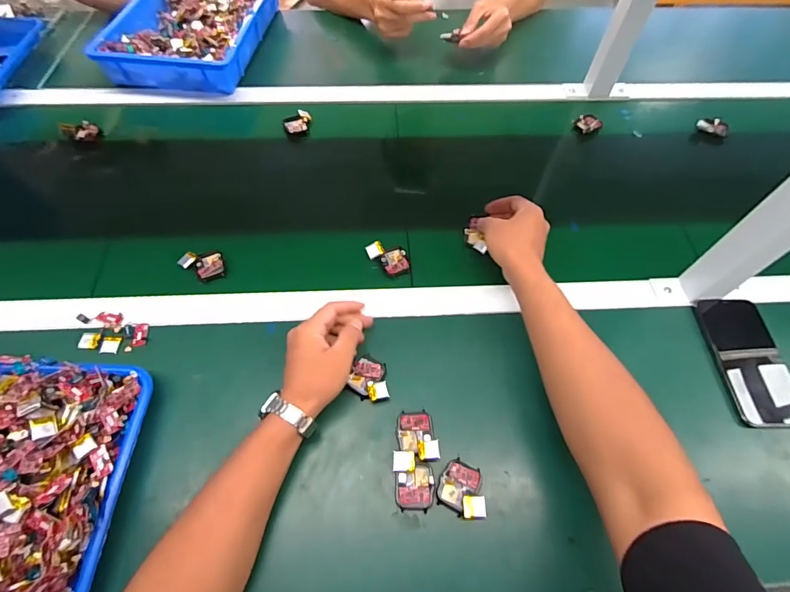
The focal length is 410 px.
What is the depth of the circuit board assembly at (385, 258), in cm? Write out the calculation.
Edges: (373, 242), (407, 273)
Actual span ≈ 6.3 cm
Span in pixels = √((407 − 373)² + (273 − 242)²) = 46 px
Distance = focal length × actual span / span in pixels = 410 × 6.3 / 46 = 56.2 cm
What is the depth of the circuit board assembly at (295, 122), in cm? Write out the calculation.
Edges: (282, 123), (311, 123)
Actual span ≈ 4.9 cm
Span in pixels = 311 − 282 = 29 px
Distance = focal length × actual span / span in pixels = 410 × 4.9 / 29 = 69.3 cm
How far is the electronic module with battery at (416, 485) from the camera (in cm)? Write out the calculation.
Edges: (411, 451), (411, 510)
Actual span ≈ 6.0 cm
Span in pixels = 510 − 451 = 59 px
Distance = focal length × actual span / span in pixels = 410 × 6.0 / 59 = 41.7 cm
